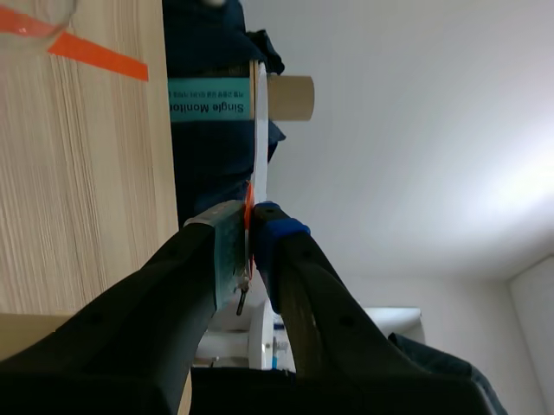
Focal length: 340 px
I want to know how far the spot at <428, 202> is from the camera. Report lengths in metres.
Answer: About 1.595 m
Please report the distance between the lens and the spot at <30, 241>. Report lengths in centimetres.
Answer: About 22.5 cm
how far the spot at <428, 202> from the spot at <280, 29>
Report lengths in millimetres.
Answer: About 1077 mm
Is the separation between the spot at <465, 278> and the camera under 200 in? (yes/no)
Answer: Yes
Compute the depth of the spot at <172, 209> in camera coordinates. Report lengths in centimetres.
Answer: About 47.9 cm
